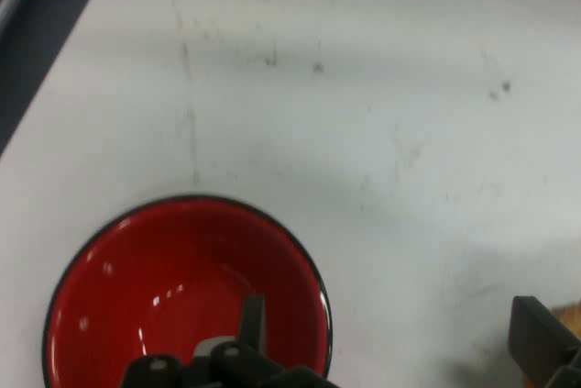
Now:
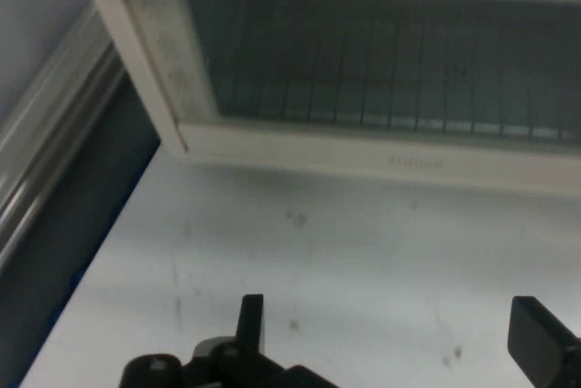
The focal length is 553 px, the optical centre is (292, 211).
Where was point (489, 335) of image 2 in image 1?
[543, 67]
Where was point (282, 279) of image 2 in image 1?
[303, 21]
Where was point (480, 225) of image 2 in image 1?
out of view
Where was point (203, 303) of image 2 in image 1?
[213, 48]
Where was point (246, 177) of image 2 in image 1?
out of view
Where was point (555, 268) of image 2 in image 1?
out of view
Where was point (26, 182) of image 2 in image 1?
out of view
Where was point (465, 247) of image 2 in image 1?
out of view
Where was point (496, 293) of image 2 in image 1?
[550, 24]
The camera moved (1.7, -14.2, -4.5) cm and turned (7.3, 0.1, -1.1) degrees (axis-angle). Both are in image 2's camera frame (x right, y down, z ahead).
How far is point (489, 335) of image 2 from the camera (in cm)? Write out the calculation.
Same point in image 1: (543, 67)
Lens distortion: small
With the camera's turn undone = (543, 67) rotated by (-7.3, -0.1, 1.1) degrees = (538, 145)
Shift in y = 145 - 335 = -190 px
Pixels from centre = 145 - 211 = -66 px
Depth = (focal length * move down - pixels from centre * move ahead) / shift = (553 * (-14.2) - (-66) * (-4.5)) / (-190) = (-7852.6 - 297) / (-190) = -8149.6 / (-190) = 42.9 cm
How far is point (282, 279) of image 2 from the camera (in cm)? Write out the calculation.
Same point in image 1: (303, 21)
Lens distortion: small
With the camera's turn undone = (303, 21) rotated by (-7.3, -0.1, 1.1) degrees = (305, 97)
Shift in y = 97 - 279 = -182 px
Pixels from centre = 97 - 211 = -114 px
Depth = (focal length * move down - pixels from centre * move ahead) / shift = (553 * (-14.2) - (-114) * (-4.5)) / (-182) = (-7852.6 - 513) / (-182) = -8365.6 / (-182) = 46.0 cm
